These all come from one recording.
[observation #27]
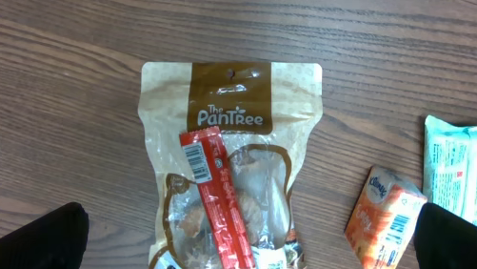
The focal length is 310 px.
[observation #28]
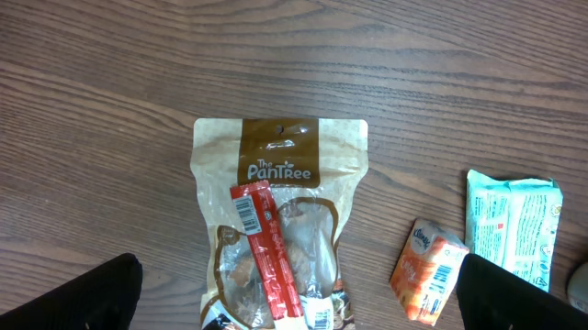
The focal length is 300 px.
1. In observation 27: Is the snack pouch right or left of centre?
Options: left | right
right
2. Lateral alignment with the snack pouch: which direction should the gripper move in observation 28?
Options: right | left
right
